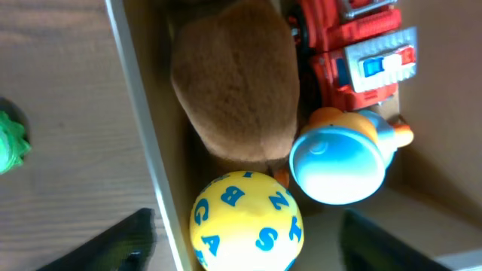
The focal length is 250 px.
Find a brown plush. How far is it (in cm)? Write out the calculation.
Position in the image: (236, 83)
Edge pixels: (175, 89), (297, 77)
Size in the image = sqrt((297 - 175)^2 + (89 - 77)^2) = 123 px
Physical size ≈ 6.4 cm
Distance = focal length * physical size / size in the image = 250 * 6.4 / 123 = 13.0 cm
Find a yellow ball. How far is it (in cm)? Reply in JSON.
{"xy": [246, 222], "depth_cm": 11.7}
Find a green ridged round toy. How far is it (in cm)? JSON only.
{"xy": [13, 146], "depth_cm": 18.9}
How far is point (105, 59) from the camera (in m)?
0.193
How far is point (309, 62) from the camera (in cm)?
16.8
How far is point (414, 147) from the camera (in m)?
0.201
